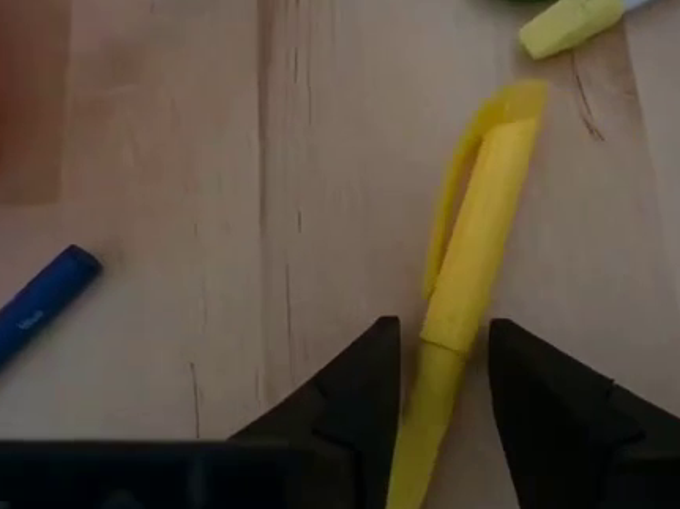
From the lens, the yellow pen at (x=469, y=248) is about 0.09 metres away.
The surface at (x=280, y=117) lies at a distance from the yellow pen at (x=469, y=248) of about 0.04 metres.
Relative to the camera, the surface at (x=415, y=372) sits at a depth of 0.09 metres.
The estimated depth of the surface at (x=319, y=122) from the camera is 0.10 metres.
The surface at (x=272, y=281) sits 0.09 metres from the camera.
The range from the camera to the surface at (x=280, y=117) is 0.10 metres.
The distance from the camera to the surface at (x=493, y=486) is 0.09 metres.
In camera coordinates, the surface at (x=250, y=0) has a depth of 0.11 metres.
